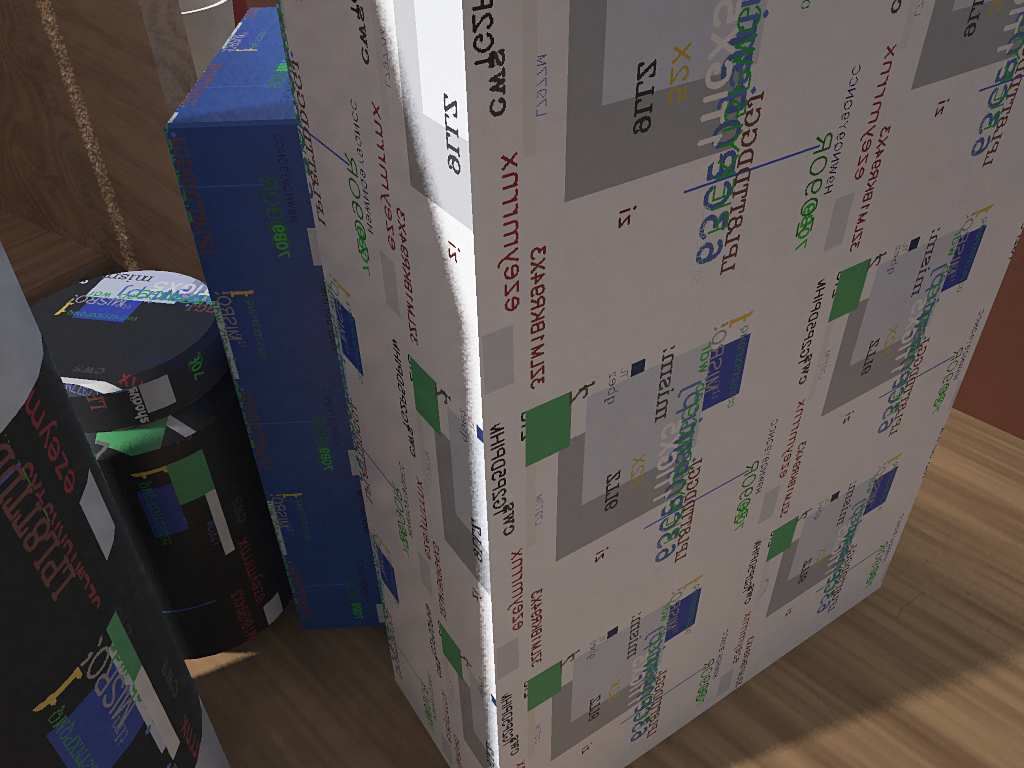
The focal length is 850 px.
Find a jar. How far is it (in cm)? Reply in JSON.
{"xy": [172, 449], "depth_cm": 21.2}
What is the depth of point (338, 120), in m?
0.135
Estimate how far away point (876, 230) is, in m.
0.165
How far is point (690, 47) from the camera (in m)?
0.114
